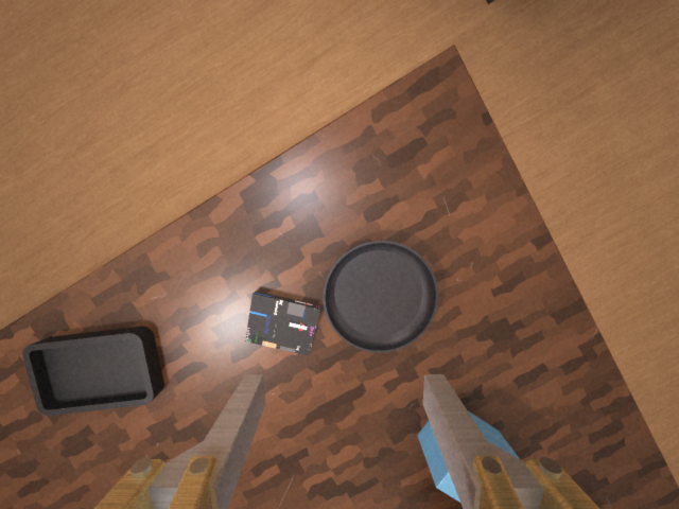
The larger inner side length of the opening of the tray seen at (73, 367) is 10.8 centimetres.
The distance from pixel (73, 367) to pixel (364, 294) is 31.3 centimetres.
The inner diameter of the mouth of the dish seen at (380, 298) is 10.8 centimetres.
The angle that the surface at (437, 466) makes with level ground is 90 deg.
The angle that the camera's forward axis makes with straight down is 7 deg.
